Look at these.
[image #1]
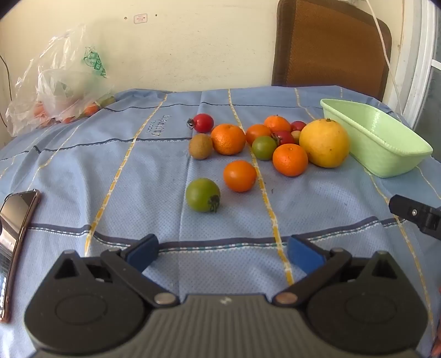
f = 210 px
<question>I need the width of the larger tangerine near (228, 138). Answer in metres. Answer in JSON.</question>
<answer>{"answer_m": 0.040}</answer>
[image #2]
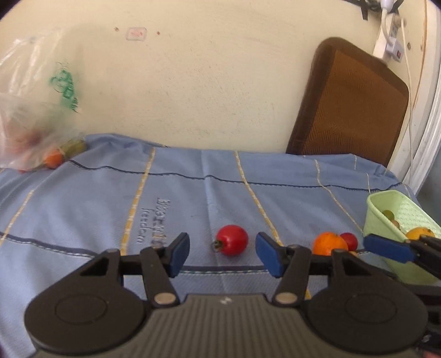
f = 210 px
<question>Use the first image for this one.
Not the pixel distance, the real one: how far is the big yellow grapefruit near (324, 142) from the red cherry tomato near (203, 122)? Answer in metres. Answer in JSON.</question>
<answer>{"answer_m": 0.160}</answer>
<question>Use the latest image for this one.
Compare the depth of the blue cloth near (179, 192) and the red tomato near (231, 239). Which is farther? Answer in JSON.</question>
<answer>{"answer": "blue cloth"}</answer>
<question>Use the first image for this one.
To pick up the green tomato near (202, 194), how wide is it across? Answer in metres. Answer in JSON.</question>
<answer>{"answer_m": 0.029}</answer>
